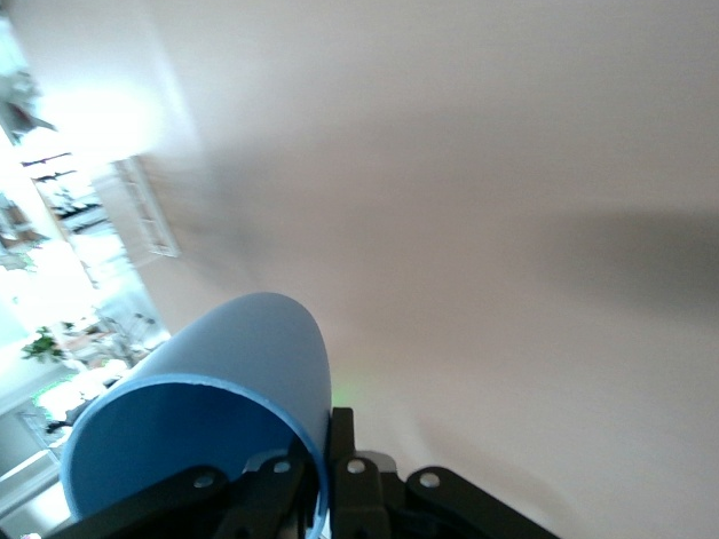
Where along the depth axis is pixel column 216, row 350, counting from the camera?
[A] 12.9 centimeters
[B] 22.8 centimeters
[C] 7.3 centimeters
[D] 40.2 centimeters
[A]
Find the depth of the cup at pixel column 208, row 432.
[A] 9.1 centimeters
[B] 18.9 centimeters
[B]
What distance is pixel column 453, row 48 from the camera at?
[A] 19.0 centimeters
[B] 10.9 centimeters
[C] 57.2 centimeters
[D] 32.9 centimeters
[D]
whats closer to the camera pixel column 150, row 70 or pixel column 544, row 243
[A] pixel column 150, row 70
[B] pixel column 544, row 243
[B]
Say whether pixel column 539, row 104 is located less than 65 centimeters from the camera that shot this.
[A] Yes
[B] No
[A]
